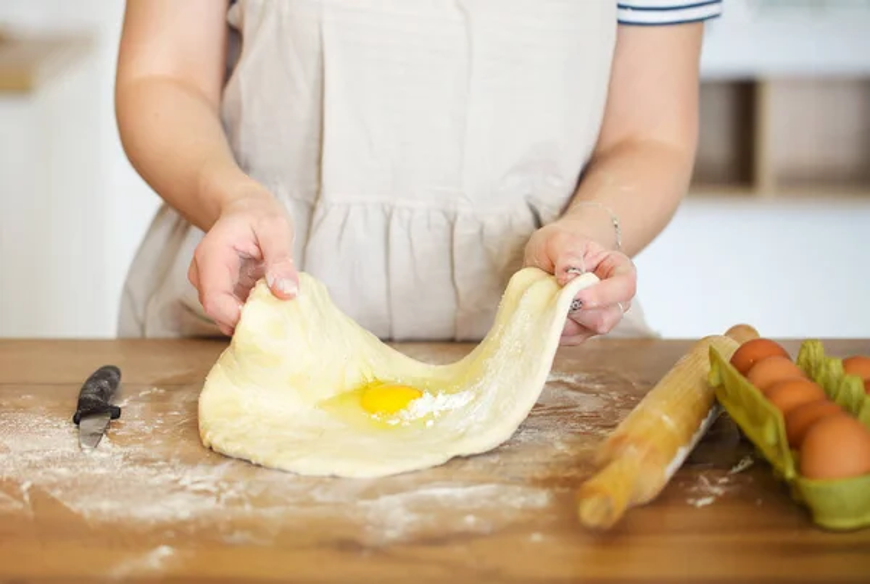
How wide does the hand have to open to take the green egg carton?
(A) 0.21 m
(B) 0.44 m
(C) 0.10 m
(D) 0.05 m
C
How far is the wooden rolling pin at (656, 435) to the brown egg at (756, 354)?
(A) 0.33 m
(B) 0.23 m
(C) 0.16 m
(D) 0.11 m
C
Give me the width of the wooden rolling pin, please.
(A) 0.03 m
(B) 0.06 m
B
